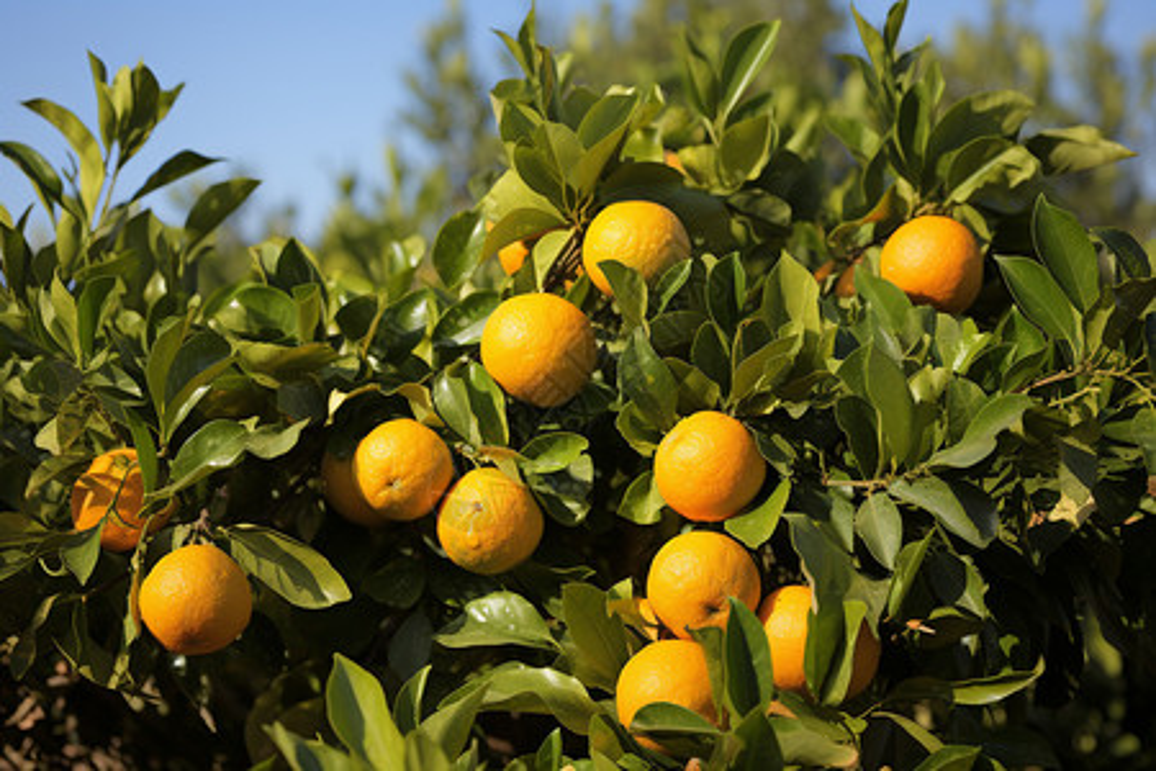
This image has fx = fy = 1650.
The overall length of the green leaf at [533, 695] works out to 10 centimeters.
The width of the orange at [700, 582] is 7 centimeters.
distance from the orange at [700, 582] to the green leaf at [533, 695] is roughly 14 centimeters
